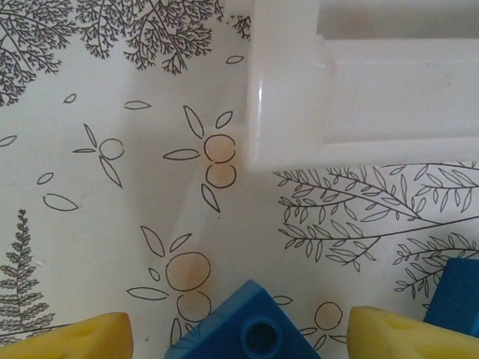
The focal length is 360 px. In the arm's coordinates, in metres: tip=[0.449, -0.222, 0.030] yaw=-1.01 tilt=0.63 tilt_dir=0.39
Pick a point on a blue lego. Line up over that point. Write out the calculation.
Blue lego: pixel (257, 358)
Where the gripper would land: (239, 328)
Offset right in the picture ≈ 0.002 m
Offset up in the picture ≈ -0.005 m
Picture right, in the arm's axes = (cos(yaw), sin(yaw)) = (cos(-1.01), sin(-1.01)) = (0.532, -0.847)
Picture up, in the arm's axes = (-sin(yaw), cos(yaw)) = (0.847, 0.532)
Move = offset right · picture right + offset up · picture up = 0.002 · (0.532, -0.847) + (-0.005) · (0.847, 0.532) = (-0.003, -0.004) m
Target = tip + move = (0.449, -0.222) + (-0.003, -0.004) = (0.446, -0.226) m
Length of the move = √((-0.003)² + (-0.004)²) = 0.005 m
Lined up to begin with (within 0.02 m)? 0.005 < 0.02, so yes
